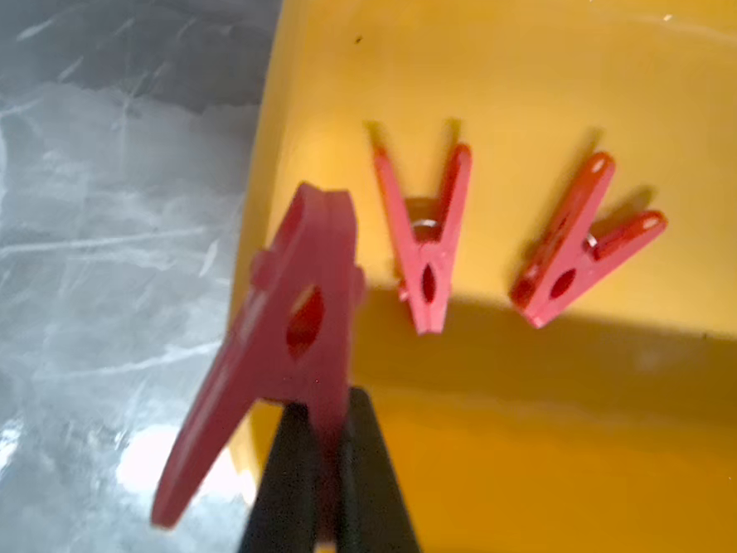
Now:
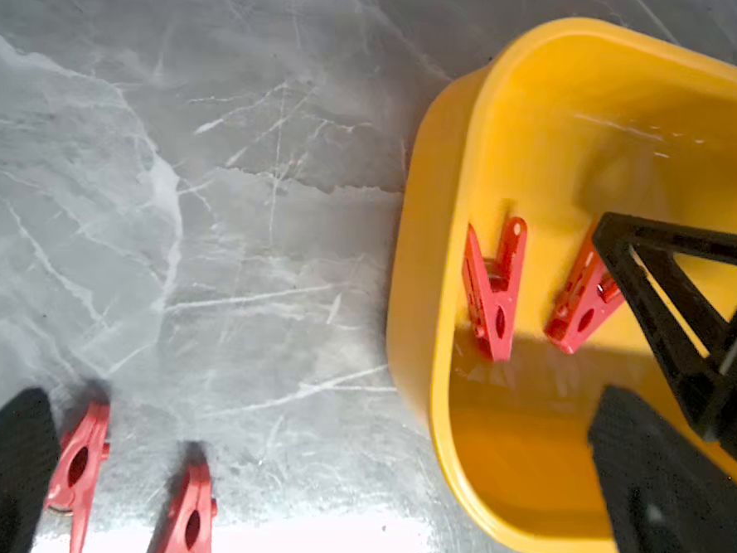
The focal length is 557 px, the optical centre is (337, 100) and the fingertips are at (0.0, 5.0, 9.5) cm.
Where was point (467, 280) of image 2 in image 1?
[387, 227]
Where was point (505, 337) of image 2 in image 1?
[435, 304]
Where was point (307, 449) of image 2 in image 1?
[176, 423]
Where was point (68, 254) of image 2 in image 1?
out of view
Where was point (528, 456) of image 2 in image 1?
[476, 457]
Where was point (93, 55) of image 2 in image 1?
out of view
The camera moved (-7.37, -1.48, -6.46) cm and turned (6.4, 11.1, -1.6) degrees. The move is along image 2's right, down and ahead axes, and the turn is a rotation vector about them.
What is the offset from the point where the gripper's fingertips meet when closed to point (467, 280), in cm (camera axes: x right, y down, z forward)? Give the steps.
In image 1: (387, 227)
Lens distortion: small
Without the rotation = (387, 227) rotated by (-6.4, -11.1, 1.6) degrees = (274, 295)
Disparity in x = 274 - 467 = -193 px
Pixels from centre = 274 - 337 = -63 px
Depth = (focal length · move right - pixels from centre · move ahead) / disparity = (557 · (-7.37) - (-63) · (-6.46)) / (-193) = (-4105.09 - 406.98) / (-193) = -4512.07 / (-193) = 23.4 cm
Right of the camera ≈ 5.5 cm
Down from the camera ≈ 7.1 cm
From the fingertips = (right, down, depth) - fingertips = (5.5, 7.1, 23.4) - (0.0, 5.0, 9.5) = (5.5, 2.1, 13.9) cm
Between the fingers? no
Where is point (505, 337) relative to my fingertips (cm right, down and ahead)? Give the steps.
In image 1: (435, 304)
Lens distortion: small
Without the rotation = (435, 304) rotated by (-6.4, -11.1, 1.6) degrees = (321, 376)
Disparity in x = 321 - 505 = -184 px
Pixels from centre = 321 - 337 = -16 px
Depth = (focal length · move right - pixels from centre · move ahead) / disparity = (557 · (-7.37) - (-16) · (-6.46)) / (-184) = (-4105.09 - 103.36) / (-184) = -4208.45 / (-184) = 22.9 cm
Right of the camera ≈ 6.9 cm
Down from the camera ≈ 9.1 cm
From the fingertips = (right, down, depth) - fingertips = (6.9, 9.1, 22.9) - (0.0, 5.0, 9.5) = (6.9, 4.1, 13.4) cm
Between the fingers? no
